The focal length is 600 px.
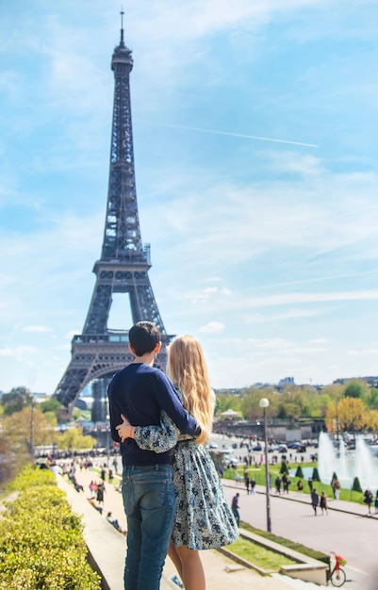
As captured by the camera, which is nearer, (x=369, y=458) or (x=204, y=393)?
(x=204, y=393)

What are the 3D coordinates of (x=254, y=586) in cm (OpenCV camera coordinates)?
(128, 573, 1168)

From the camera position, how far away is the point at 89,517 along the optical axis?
15.7 metres

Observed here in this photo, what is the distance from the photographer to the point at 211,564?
592 inches

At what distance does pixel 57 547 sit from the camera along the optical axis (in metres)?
7.68

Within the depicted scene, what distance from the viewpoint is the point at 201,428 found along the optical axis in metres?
4.98

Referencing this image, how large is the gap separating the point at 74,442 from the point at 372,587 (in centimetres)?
6607

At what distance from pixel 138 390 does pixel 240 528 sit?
734 inches

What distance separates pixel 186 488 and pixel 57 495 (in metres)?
11.5

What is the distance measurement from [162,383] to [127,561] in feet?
5.14

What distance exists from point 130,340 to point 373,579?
14511 millimetres

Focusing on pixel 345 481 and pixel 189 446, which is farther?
pixel 345 481

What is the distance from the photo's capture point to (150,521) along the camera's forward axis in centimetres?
468

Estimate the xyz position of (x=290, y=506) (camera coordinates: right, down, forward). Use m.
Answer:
(5.17, 10.75, 30.23)

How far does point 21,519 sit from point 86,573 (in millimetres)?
3771

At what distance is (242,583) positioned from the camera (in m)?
12.1

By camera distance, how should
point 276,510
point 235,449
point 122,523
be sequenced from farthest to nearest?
point 235,449, point 276,510, point 122,523

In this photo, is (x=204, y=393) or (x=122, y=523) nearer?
(x=204, y=393)

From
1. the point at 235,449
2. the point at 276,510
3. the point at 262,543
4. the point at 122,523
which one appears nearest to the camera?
the point at 262,543

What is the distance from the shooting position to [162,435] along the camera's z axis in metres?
4.74

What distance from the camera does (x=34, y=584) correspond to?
19.8 feet

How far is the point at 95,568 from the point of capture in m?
7.99

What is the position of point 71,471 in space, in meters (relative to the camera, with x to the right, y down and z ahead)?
(-9.11, 13.66, 46.00)
